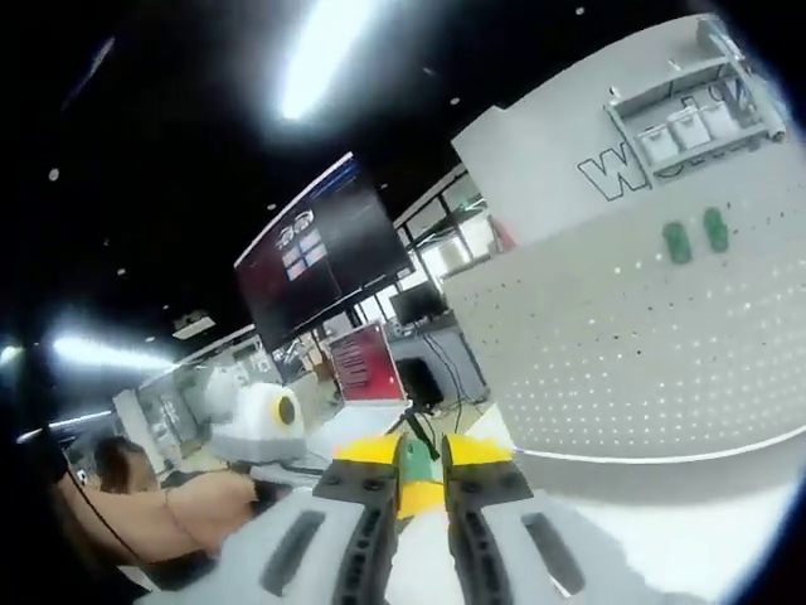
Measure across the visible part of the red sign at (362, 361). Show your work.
True span: about 21.9 cm
Edges: (353, 331), (375, 400)
Span in the image = sqrt((375 - 353)^2 + (400 - 331)^2) = 72 px
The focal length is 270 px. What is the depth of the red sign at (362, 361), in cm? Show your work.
Distance from the camera = focal length * true span / span in the image = 270 * 21.9 / 72 = 82.1 cm
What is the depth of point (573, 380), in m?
0.31
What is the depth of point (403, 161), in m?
2.87
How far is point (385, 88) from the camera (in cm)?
158.4
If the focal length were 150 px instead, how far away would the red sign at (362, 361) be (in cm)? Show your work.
Distance from the camera = focal length * true span / span in the image = 150 * 21.9 / 72 = 45.6 cm
